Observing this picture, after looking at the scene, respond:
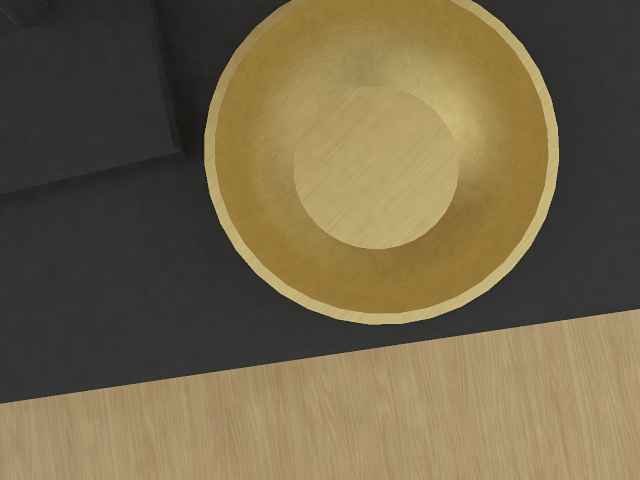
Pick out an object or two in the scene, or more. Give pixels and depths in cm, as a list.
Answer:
- bowl [381, 155]: 26.5 cm

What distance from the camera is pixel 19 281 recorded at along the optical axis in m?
0.27

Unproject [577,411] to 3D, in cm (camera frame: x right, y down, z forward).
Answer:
(29.2, 19.4, 93.2)

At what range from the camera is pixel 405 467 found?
36.60 inches

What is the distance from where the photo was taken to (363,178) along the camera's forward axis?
265 millimetres

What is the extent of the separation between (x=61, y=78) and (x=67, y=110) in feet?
0.04

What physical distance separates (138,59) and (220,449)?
74.0 centimetres

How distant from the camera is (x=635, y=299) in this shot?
0.863 ft

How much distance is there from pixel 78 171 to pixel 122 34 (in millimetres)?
46

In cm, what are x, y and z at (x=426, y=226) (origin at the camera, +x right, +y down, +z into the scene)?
(3.4, -0.4, 26.3)

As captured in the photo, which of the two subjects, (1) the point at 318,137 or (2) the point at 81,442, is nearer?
(1) the point at 318,137

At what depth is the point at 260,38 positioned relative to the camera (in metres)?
0.24

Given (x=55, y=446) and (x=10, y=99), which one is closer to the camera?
(x=10, y=99)

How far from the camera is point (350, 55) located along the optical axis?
26.2 centimetres

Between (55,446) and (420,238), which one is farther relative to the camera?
(55,446)

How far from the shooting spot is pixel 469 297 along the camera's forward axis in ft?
0.76

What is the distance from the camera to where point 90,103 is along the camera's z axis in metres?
0.26

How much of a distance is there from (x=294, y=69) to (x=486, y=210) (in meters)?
0.07
